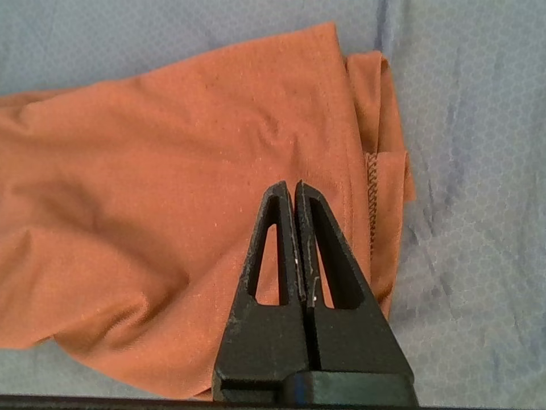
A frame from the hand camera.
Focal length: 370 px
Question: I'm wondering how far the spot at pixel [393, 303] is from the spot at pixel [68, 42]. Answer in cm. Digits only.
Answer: 35.1

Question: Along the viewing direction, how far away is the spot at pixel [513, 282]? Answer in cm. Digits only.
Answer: 23.3

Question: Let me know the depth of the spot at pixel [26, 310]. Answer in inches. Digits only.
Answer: 10.2

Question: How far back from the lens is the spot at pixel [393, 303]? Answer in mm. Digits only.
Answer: 245

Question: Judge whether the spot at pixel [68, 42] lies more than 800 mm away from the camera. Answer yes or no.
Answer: no

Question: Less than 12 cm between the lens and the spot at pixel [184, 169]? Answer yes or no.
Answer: no

